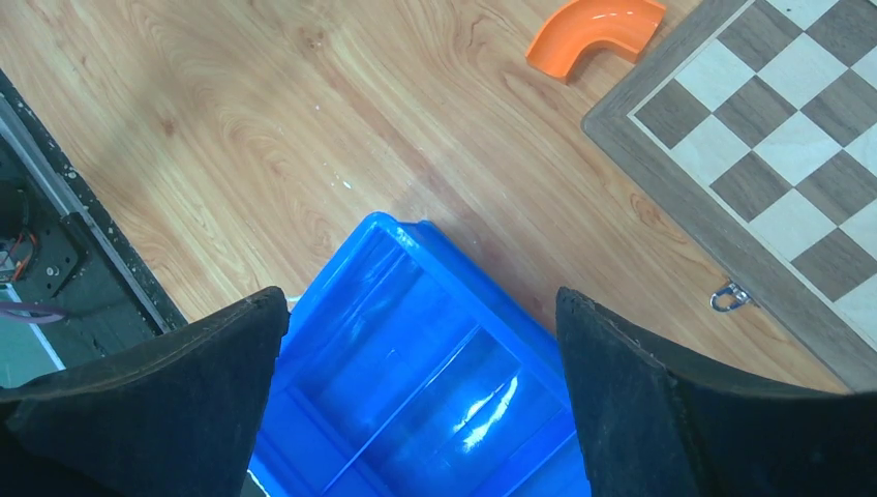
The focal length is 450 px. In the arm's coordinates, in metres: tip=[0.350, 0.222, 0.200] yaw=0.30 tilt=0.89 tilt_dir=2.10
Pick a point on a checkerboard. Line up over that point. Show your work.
Checkerboard: pixel (759, 116)
Where the gripper would land: (497, 266)
Offset right in the image ≈ 0.157 m
Offset up in the image ≈ 0.090 m
Image right, in the arm's axes = (cos(yaw), sin(yaw)) = (cos(0.30), sin(0.30)) = (0.955, 0.296)
Image up, in the arm's axes = (-sin(yaw), cos(yaw)) = (-0.296, 0.955)
Move = offset right * image right + offset up * image up = 0.157 * (0.955, 0.296) + 0.090 * (-0.296, 0.955) = (0.123, 0.132) m
Target = tip + move = (0.350, 0.222) + (0.123, 0.132) = (0.473, 0.354) m
Length of the move = sqrt(0.123^2 + 0.132^2) = 0.180 m
Lined up before the move (within 0.02 m)? 0.180 >= 0.02, so no
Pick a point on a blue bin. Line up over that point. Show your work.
Blue bin: pixel (418, 408)
Where the gripper would land: (497, 266)
Offset right in the image ≈ -0.062 m
Offset up in the image ≈ -0.113 m
Image right, in the arm's axes = (cos(yaw), sin(yaw)) = (cos(0.30), sin(0.30)) = (0.955, 0.296)
Image up, in the arm's axes = (-sin(yaw), cos(yaw)) = (-0.296, 0.955)
Move = offset right * image right + offset up * image up = -0.062 * (0.955, 0.296) + (-0.113) * (-0.296, 0.955) = (-0.026, -0.126) m
Target = tip + move = (0.350, 0.222) + (-0.026, -0.126) = (0.324, 0.096) m
Length of the move = sqrt((-0.026)^2 + (-0.126)^2) = 0.129 m
Lined up before the move (within 0.02 m)? 0.129 >= 0.02, so no
